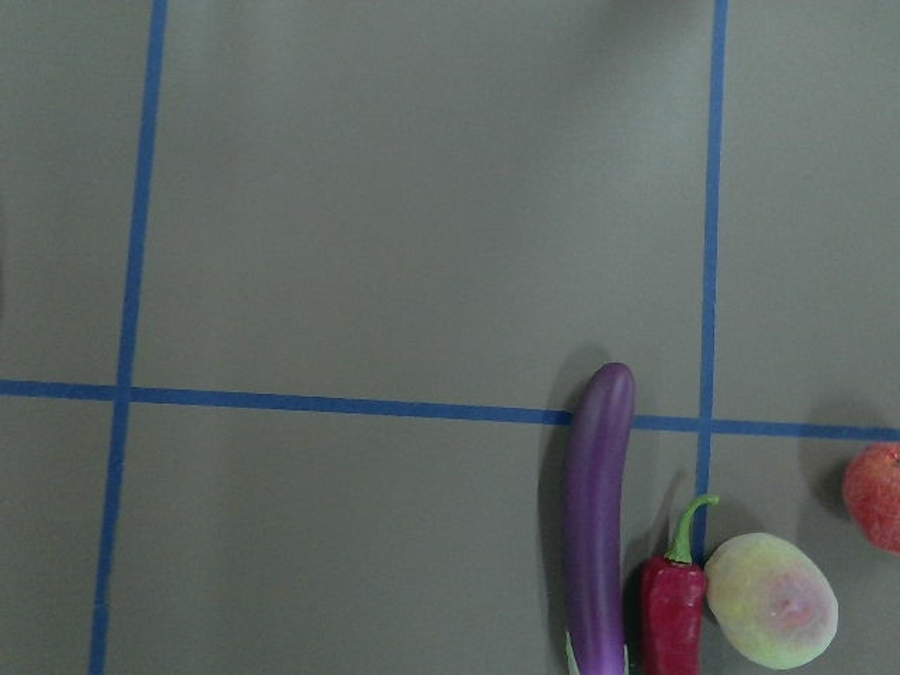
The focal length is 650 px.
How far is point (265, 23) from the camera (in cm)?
44.6
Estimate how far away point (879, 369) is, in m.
0.485
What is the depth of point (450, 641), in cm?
44.6
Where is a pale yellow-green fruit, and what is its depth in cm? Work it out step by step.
Position in the image: (774, 603)
Endpoints: (722, 626), (820, 572)
Size in pixels = √((820 - 722)² + (626 - 572)²) = 112 px
Physical size ≈ 7.1 cm
Distance from the camera = focal length · physical size / size in pixels = 650 · 7.1 / 112 = 41.2 cm
